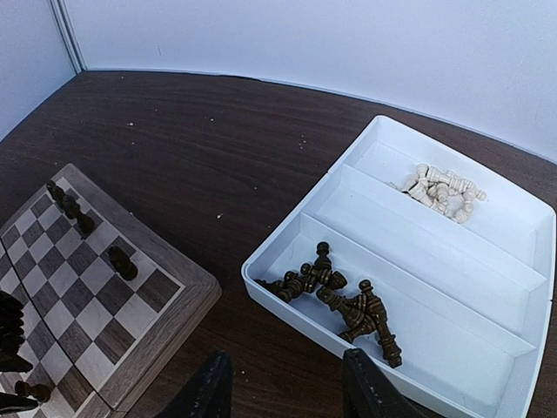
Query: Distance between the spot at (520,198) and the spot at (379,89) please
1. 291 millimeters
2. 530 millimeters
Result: 1
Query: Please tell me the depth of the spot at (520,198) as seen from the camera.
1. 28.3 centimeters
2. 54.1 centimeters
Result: 1
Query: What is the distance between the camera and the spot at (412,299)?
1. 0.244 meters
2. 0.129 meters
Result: 1
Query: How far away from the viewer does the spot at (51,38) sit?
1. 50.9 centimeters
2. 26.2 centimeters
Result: 1
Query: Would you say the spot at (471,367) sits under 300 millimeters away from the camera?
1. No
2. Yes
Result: 2
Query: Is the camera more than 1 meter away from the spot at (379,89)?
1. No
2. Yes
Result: 1
